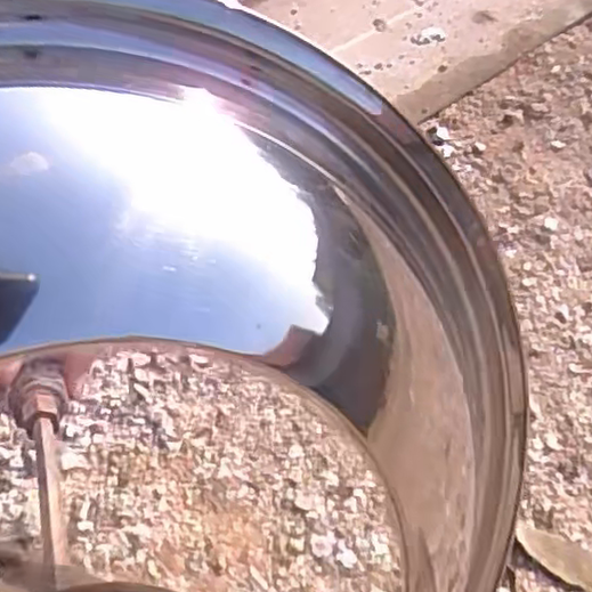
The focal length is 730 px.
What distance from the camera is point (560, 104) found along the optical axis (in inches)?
33.93

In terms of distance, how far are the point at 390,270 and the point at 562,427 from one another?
1.631ft

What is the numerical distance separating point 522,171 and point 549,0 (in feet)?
0.984

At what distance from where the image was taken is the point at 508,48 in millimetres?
899

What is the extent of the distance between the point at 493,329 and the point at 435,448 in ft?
0.149

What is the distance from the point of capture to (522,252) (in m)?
0.755

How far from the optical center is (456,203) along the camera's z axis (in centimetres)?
21.2

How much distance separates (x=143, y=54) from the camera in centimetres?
16.1

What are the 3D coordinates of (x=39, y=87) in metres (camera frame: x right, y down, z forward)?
(-0.057, -0.047, 0.153)

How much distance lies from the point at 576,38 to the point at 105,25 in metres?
0.899

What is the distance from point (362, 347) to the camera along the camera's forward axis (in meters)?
0.245

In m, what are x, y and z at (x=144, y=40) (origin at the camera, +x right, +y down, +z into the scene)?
(-0.035, -0.059, 0.159)

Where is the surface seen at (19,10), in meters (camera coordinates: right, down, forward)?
(-0.060, -0.062, 0.146)

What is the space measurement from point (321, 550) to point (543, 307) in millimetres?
308

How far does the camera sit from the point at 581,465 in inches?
25.90

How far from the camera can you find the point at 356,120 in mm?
189

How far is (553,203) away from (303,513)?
416 mm

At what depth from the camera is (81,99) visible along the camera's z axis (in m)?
0.158
